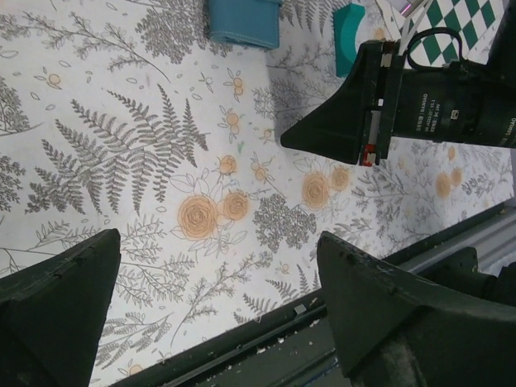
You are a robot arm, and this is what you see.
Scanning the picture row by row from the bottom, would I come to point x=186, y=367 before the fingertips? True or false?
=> true
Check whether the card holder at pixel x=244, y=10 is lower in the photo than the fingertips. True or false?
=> false
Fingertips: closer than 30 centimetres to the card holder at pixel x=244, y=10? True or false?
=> true
